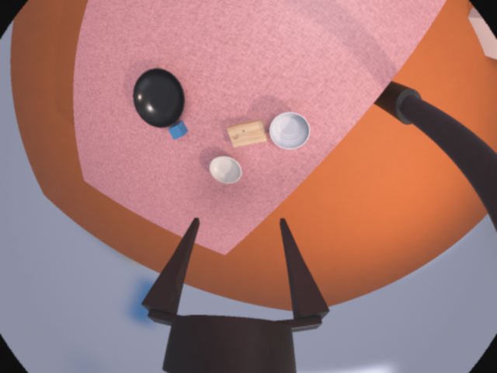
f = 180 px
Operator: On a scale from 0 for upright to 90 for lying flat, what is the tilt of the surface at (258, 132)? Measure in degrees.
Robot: 90°
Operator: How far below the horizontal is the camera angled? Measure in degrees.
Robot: 49°
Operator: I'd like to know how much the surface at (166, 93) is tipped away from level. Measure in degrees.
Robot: 0°
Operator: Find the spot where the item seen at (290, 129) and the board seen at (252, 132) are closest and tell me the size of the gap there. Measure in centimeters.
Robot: 2 cm
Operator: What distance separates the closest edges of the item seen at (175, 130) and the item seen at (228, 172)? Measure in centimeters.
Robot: 9 cm
